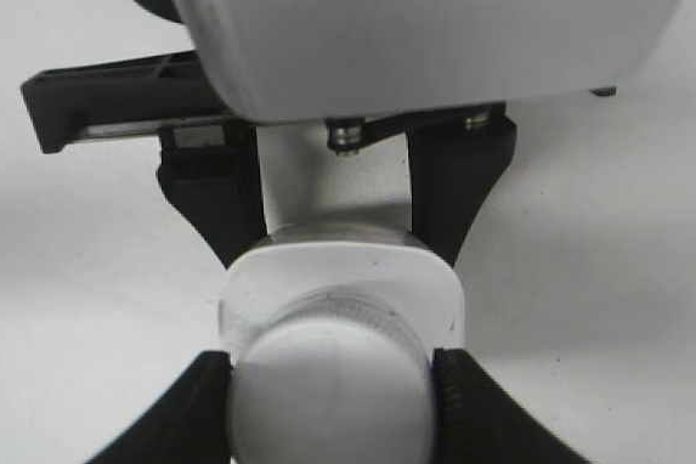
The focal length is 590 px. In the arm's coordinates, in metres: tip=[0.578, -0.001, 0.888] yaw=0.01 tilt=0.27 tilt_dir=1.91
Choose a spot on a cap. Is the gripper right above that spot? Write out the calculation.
Cap: at (330, 451)
Where the gripper would land: (333, 394)
Gap right in the image ≈ 0.001 m
Gap up in the image ≈ 0.000 m
Image right, in the arm's axes = (cos(yaw), sin(yaw)) = (cos(0.01), sin(0.01)) = (1.000, 0.010)
Image up, in the arm's axes = (-sin(yaw), cos(yaw)) = (-0.010, 1.000)
Move = gap right × image right + gap up × image up = 0.001 × (1.000, 0.010) + 0.000 × (-0.010, 1.000) = (0.001, 0.000) m
Goal = tip + move = (0.578, -0.001) + (0.001, 0.000) = (0.579, -0.001) m
Length of the move = √(0.001² + 0.000²) = 0.001 m
Lined up (within 0.02 m)? 0.001 < 0.02, so yes
